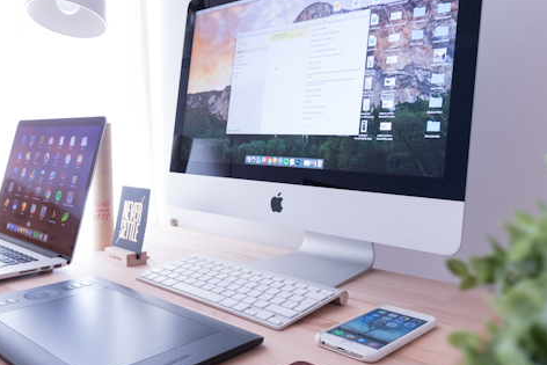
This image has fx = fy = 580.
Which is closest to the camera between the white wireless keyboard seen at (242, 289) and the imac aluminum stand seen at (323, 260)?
The white wireless keyboard.
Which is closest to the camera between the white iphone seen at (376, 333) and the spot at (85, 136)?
The white iphone seen at (376, 333).
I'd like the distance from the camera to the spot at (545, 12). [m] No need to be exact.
It's about 0.68 meters away.
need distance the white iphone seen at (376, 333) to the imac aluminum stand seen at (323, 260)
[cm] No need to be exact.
About 23 centimeters, straight-line.
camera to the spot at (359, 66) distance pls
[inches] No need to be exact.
The camera is 27 inches from the spot at (359, 66).
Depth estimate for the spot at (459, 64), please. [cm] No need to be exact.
About 61 centimeters.
